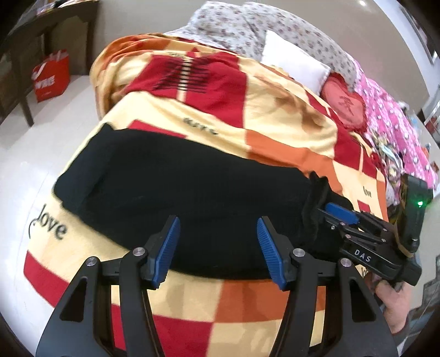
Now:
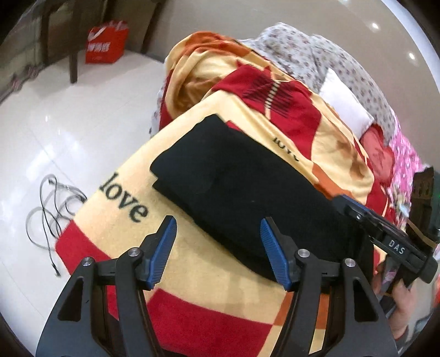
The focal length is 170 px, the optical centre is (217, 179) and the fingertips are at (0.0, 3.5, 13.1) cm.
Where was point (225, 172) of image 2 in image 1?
[105, 178]
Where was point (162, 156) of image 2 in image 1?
[60, 180]
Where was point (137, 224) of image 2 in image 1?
[62, 241]
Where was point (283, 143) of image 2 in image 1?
[197, 121]
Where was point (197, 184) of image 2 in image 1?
[79, 198]
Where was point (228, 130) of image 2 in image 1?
[122, 133]
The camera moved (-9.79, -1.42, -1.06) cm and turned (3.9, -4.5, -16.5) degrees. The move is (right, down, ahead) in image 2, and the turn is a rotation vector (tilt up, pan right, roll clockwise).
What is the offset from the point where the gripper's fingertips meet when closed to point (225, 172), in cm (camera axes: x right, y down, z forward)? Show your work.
Match in image 1: (105, 178)
Lens distortion: too large to triangulate
Estimated depth: about 15.7 cm
Right of the camera = (x - centre x) * depth / focal length = (225 - 217) * 15.7 / 170 = 0.7 cm
Down from the camera = (y - centre y) * depth / focal length = (172 - 179) * 15.7 / 170 = -0.6 cm
Offset = (right, down, depth) - fingertips = (0.7, -0.6, 15.7) - (0.0, 3.5, 13.1) = (0.7, -4.1, 2.6) cm
Would the fingertips close on that exact spot? no
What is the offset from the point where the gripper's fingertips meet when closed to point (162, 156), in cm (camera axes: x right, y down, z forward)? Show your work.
Match in image 1: (60, 180)
Lens distortion: too large to triangulate
Estimated depth: about 13.6 cm
Right of the camera: about -4.6 cm
Down from the camera: about -2.0 cm
Offset = (right, down, depth) - fingertips = (-4.6, -2.0, 13.6) - (0.0, 3.5, 13.1) = (-4.6, -5.5, 0.5) cm
Would the fingertips close on that exact spot? no
